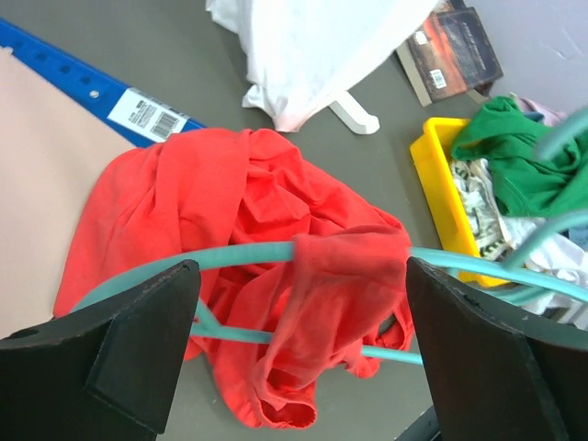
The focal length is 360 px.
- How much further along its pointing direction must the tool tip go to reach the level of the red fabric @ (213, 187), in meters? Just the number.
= 0.141
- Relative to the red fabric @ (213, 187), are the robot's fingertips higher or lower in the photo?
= lower
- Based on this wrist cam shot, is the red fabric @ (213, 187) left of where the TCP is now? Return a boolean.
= true
